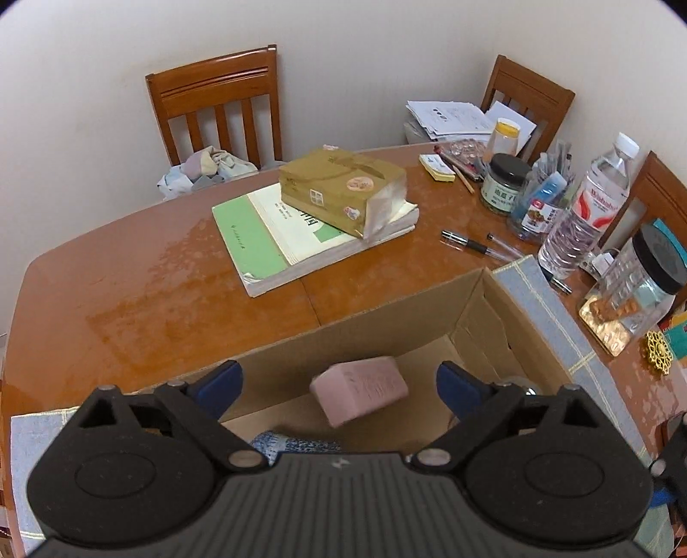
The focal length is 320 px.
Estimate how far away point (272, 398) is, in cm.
25.2
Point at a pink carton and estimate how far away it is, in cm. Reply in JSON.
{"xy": [382, 384], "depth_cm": 24.0}
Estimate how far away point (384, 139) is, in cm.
115.0
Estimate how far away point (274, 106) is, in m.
0.832
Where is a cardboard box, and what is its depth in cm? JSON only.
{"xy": [354, 192], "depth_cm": 32.8}
